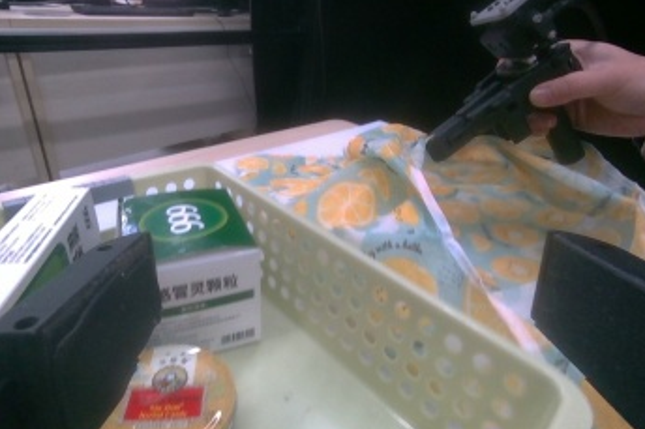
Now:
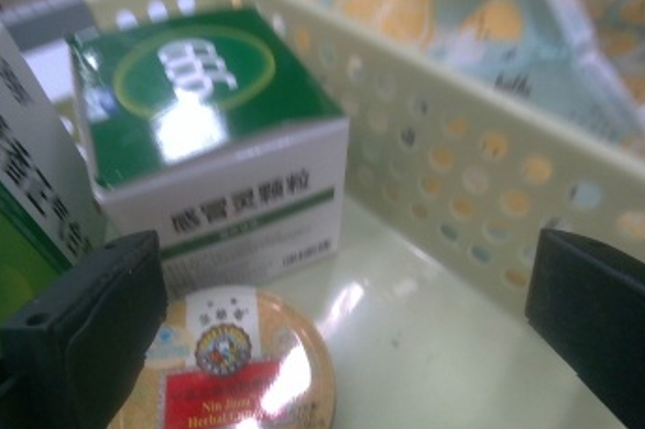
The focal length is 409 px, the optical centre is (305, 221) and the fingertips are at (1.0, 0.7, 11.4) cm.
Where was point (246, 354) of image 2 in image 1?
[183, 382]
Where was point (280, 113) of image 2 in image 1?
[221, 242]
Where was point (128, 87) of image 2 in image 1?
[146, 224]
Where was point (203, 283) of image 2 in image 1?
[166, 342]
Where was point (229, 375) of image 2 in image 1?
[170, 392]
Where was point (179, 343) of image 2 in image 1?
[143, 373]
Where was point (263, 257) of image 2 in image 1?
[207, 332]
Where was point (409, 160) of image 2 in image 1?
[306, 280]
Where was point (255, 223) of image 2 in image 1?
[203, 305]
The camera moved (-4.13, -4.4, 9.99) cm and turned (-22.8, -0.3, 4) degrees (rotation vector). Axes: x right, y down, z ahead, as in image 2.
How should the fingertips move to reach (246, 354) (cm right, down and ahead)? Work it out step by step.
Match in image 1: (183, 382)
Lens distortion: small
With the camera's turn undone = (183, 382) rotated by (22.8, 0.3, -4) degrees = (199, 219)
Shift in y = 219 - 354 = -135 px
Pixels from centre = 219 - 221 = -2 px
Depth = (focal length * move down - pixels from centre * move ahead) / shift = (409 * (-4.4) - (-2) * 9.99) / (-135) = (-1799.6 - (-19.98)) / (-135) = -1779.62 / (-135) = 13.2 cm
Right of the camera = (x - centre x) * depth / focal length = (246 - 305) * 13.2 / 409 = -1.9 cm
Down from the camera = (y - centre y) * depth / focal length = (354 - 221) * 13.2 / 409 = 4.3 cm
Offset = (right, down, depth) - fingertips = (-1.9, 4.3, 13.2) - (1.0, 0.7, 11.4) = (-2.9, 3.6, 1.8) cm
Between the fingers? no
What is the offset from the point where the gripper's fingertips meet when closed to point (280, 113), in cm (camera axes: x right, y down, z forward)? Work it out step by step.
Match in image 1: (221, 242)
Lens distortion: small
With the camera's turn undone = (221, 242) rotated by (22.8, 0.3, -4) degrees = (214, 80)
Shift in x = 214 - 280 = -66 px
Pixels from centre = 214 - 305 = -91 px
Depth = (focal length * move right - pixels from centre * move ahead) / shift = (409 * (-4.13) - (-91) * 9.99) / (-66) = (-1689.17 - (-909.09)) / (-66) = -780.08 / (-66) = 11.8 cm
Right of the camera = (x - centre x) * depth / focal length = (280 - 305) * 11.8 / 409 = -0.7 cm
Down from the camera = (y - centre y) * depth / focal length = (113 - 221) * 11.8 / 409 = -3.1 cm
Offset = (right, down, depth) - fingertips = (-0.7, -3.1, 11.8) - (1.0, 0.7, 11.4) = (-1.7, -3.8, 0.4) cm
Between the fingers? no
